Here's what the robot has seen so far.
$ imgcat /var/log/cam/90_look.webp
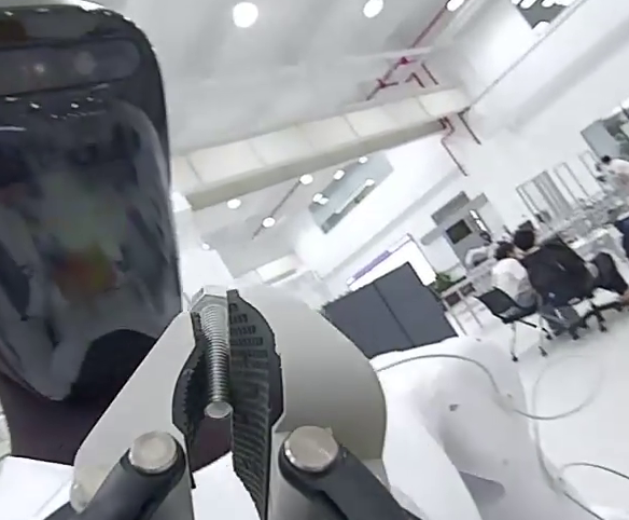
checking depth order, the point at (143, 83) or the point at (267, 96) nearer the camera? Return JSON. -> {"result": "point at (143, 83)"}
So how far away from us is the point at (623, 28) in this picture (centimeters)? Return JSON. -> {"result_cm": 549}
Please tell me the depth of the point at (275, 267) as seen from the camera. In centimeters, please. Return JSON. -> {"result_cm": 645}
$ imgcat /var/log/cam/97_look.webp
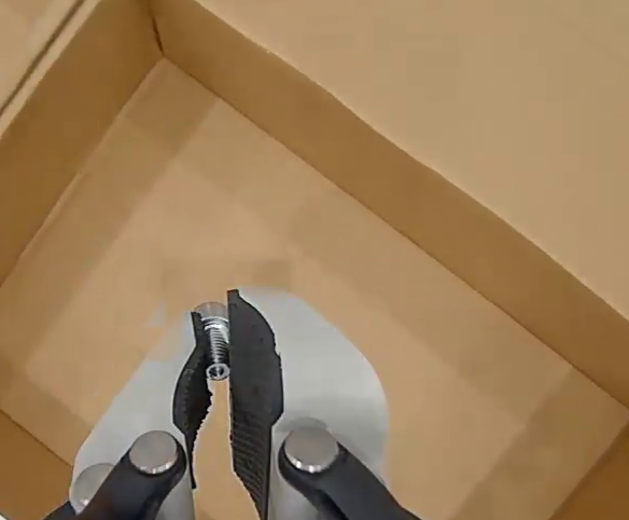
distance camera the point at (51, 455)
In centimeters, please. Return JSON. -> {"result_cm": 25}
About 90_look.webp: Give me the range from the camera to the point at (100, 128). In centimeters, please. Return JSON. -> {"result_cm": 27}
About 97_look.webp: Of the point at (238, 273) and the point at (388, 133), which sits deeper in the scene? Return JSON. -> {"result": "point at (238, 273)"}
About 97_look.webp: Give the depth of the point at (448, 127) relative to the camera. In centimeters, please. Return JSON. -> {"result_cm": 22}
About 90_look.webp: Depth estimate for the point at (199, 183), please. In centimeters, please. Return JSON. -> {"result_cm": 525}
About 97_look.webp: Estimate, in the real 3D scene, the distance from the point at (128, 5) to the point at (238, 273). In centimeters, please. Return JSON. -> {"result_cm": 13}
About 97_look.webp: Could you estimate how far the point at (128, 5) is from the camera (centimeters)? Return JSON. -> {"result_cm": 23}
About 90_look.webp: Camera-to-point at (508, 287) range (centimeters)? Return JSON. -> {"result_cm": 424}
